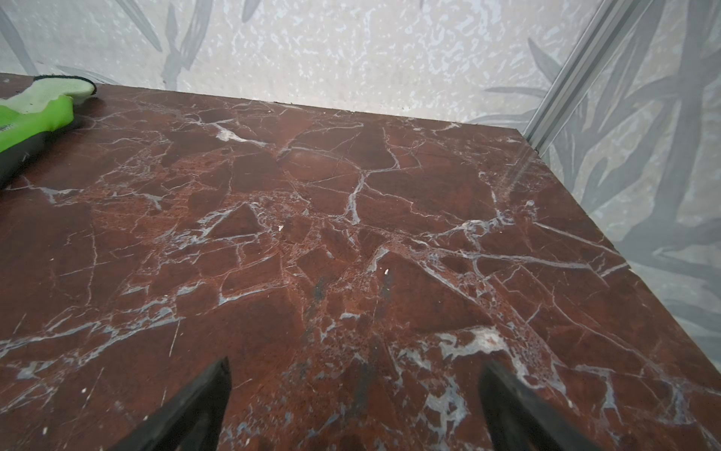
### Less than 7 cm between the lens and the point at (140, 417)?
Nope

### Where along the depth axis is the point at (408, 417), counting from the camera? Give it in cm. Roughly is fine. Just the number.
15

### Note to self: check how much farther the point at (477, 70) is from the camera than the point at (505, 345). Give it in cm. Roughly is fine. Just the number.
20

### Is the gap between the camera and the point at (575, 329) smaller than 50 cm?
Yep

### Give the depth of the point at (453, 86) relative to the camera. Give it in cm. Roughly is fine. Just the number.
40

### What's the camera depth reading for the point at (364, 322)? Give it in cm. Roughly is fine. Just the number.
19

